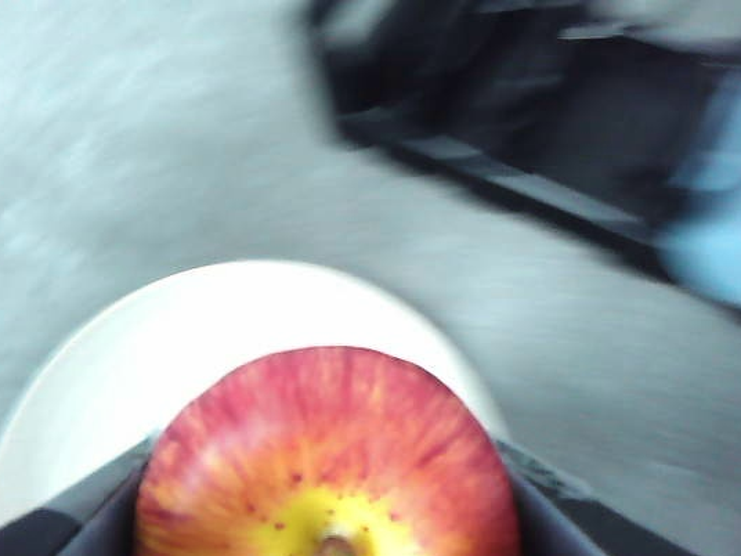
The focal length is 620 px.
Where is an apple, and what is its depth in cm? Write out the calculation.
Position in the image: (328, 480)
Edge pixels: (137, 505), (513, 505)
Apparent size = 513 - 137 = 376 px
Real size ≈ 6.4 cm
Depth = focal length × real size / apparent size = 620 × 6.4 / 376 = 10.6 cm
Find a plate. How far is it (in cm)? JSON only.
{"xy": [125, 374], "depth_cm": 28.8}
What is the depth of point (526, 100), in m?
0.284
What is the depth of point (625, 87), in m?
0.287
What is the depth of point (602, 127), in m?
0.283
